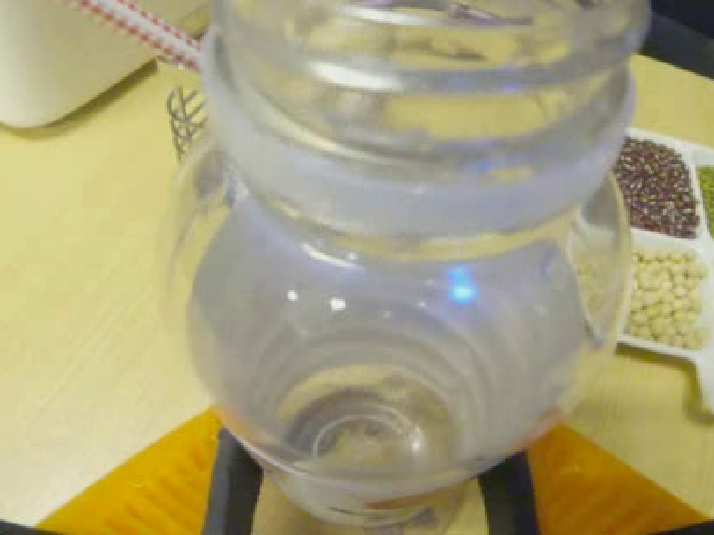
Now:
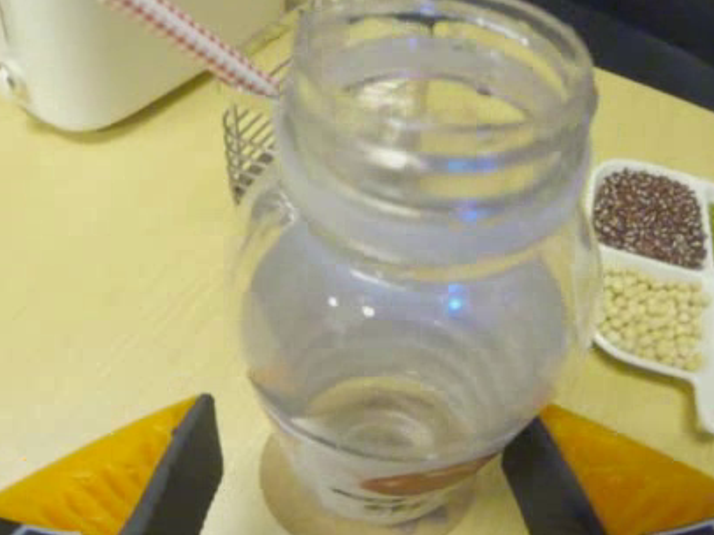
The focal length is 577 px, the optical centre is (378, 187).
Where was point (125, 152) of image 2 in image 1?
[73, 148]
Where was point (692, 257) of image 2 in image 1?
[684, 225]
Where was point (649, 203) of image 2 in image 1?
[635, 169]
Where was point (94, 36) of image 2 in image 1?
[36, 28]
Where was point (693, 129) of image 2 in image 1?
[677, 91]
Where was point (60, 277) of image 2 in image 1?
[13, 281]
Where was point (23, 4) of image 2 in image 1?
out of view
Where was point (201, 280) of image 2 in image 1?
[157, 277]
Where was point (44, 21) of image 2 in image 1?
out of view
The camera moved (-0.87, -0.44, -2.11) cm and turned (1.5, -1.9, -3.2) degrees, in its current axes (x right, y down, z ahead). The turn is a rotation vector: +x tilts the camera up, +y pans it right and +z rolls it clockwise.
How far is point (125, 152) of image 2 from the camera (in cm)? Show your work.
Same point in image 1: (73, 148)
Lens distortion: too large to triangulate
Estimated depth ≈ 34.1 cm
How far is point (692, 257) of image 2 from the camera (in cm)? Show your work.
Same point in image 1: (684, 225)
Lens distortion: too large to triangulate
Estimated depth ≈ 26.9 cm
